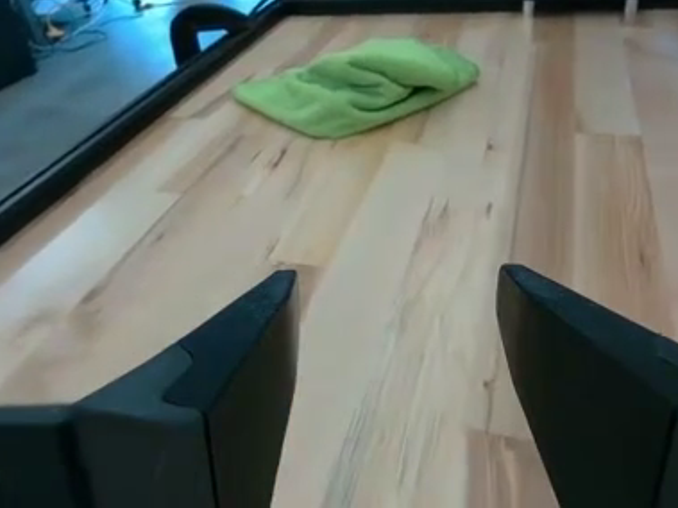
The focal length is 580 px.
width of the green cloth (millimeters) = 64
object length the green cloth (millimeters) = 173
